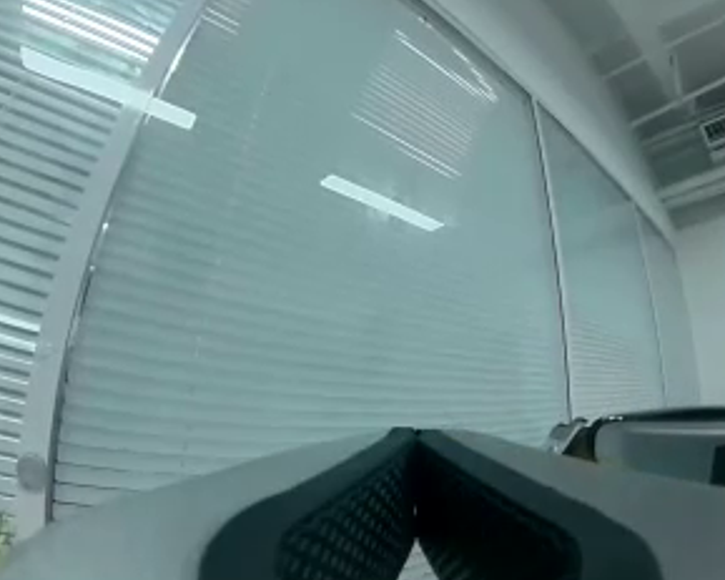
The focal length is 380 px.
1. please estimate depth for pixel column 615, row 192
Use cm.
Close to 159.6 cm.
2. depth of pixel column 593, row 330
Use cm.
Its depth is about 109.1 cm.
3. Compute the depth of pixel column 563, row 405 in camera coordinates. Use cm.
Looks like 90.9 cm.
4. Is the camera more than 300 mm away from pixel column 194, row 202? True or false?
True.
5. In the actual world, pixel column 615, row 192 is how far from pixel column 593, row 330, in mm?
roughly 950 mm
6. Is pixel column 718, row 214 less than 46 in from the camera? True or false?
False.
